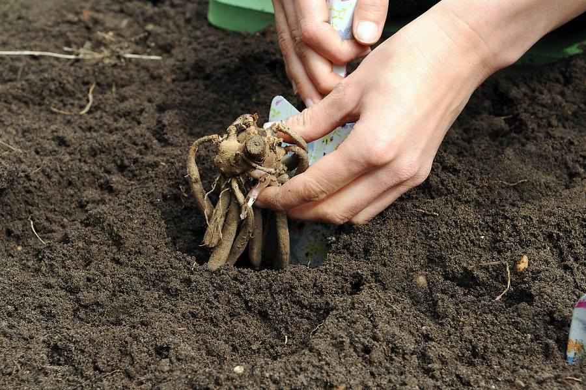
Ignore everything else; how wide is the dried root? (Unit: millimeters) No need to be exact. Answer in JSON.
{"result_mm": 79}
What's the distance from my viewpoint to the dried root? (Unit: millimeters) No need to be exact. Answer in JSON.
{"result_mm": 559}
